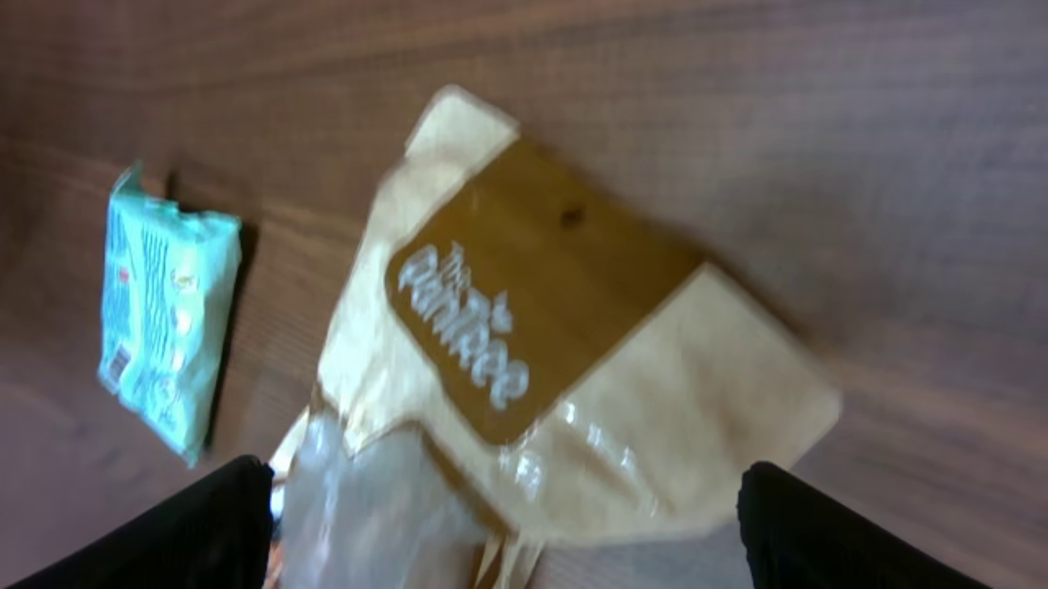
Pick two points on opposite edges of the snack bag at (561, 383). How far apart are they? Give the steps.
Actual size ~ 12.5 cm
Edge pixels: (369, 219), (722, 522)
Size in the image = sqrt((722 - 369)**2 + (522 - 219)**2) = 465 px
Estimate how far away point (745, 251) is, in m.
0.146
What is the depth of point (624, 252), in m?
0.127
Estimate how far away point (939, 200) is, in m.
0.126
